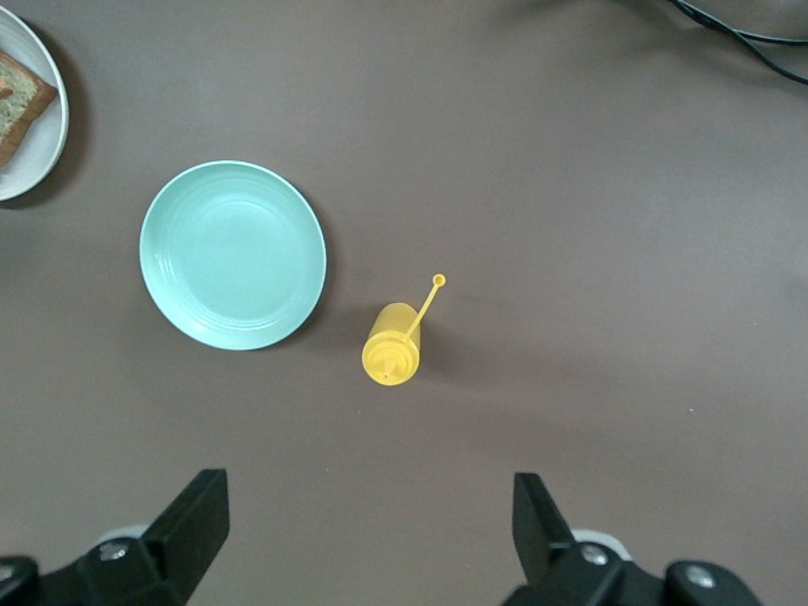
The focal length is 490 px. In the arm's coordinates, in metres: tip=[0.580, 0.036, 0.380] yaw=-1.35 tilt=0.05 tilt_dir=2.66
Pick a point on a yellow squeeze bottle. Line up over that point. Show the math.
Yellow squeeze bottle: pixel (392, 354)
Spot straight below the gripper: (400, 328)
Gap right in the picture ≈ -0.005 m
Gap up in the picture ≈ -0.015 m
Picture right, in the arm's axes = (cos(yaw), sin(yaw)) = (cos(-1.35), sin(-1.35)) = (0.219, -0.976)
Picture up, in the arm's axes = (-sin(yaw), cos(yaw)) = (0.976, 0.219)
Move = gap right × picture right + gap up × picture up = -0.005 × (0.219, -0.976) + (-0.015) × (0.976, 0.219) = (-0.016, 0.002) m
Goal = tip + move = (0.580, 0.036) + (-0.016, 0.002) = (0.564, 0.038) m
Length of the move = √((-0.016)² + 0.002²) = 0.016 m
Lined up before the move (within 0.02 m)? 0.016 < 0.02, so yes
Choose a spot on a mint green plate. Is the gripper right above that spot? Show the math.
Mint green plate: pixel (231, 239)
Spot straight below the gripper: (400, 328)
Gap right in the picture ≈ -0.186 m
Gap up in the picture ≈ 0.078 m
Picture right, in the arm's axes = (cos(yaw), sin(yaw)) = (cos(-1.35), sin(-1.35)) = (0.219, -0.976)
Picture up, in the arm's axes = (-sin(yaw), cos(yaw)) = (0.976, 0.219)
Move = gap right × picture right + gap up × picture up = -0.186 × (0.219, -0.976) + 0.078 × (0.976, 0.219) = (0.035, 0.199) m
Goal = tip + move = (0.580, 0.036) + (0.035, 0.199) = (0.615, 0.235) m
Length of the move = √(0.035² + 0.199²) = 0.202 m
Lined up (within 0.02 m)? 0.202 ≥ 0.02, so no
